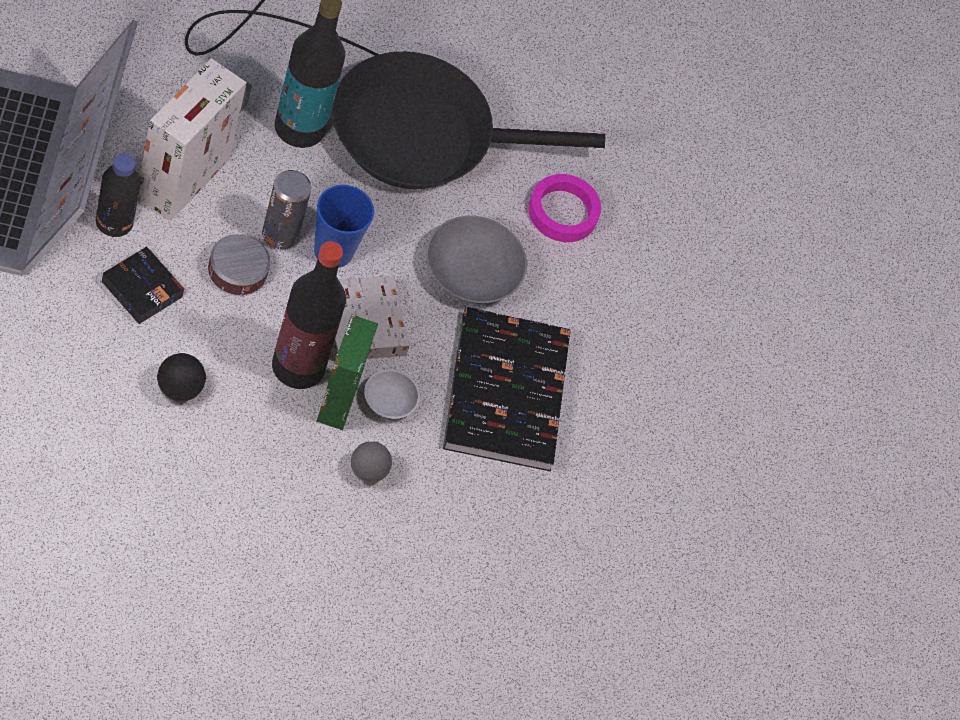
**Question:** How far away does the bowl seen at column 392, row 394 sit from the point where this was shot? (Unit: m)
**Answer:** 4.06

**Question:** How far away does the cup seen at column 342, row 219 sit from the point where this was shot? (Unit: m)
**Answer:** 4.15

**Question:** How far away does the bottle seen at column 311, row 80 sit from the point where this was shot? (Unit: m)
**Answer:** 4.11

